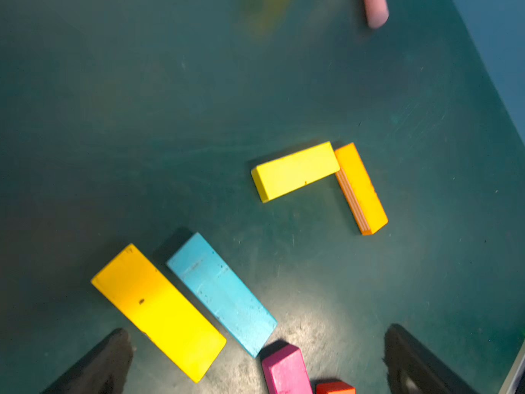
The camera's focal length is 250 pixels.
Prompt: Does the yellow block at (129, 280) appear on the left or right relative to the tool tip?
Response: Left, I think.

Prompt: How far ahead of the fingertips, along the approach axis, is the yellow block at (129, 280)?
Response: The yellow block at (129, 280): 0.053 meters.

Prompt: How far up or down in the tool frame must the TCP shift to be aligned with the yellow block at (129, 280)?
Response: It's 0.036 meters down in the gripper's frame.

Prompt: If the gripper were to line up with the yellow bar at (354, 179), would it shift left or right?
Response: My answer: right.

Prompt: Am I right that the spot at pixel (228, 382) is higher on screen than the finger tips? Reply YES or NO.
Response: NO.

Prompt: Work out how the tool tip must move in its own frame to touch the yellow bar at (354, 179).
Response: It's 0.094 meters right, 0.025 meters down and 0.160 meters forward.

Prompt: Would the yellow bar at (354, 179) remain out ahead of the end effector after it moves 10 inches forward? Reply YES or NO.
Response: NO.

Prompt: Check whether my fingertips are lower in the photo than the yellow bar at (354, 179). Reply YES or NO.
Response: YES.

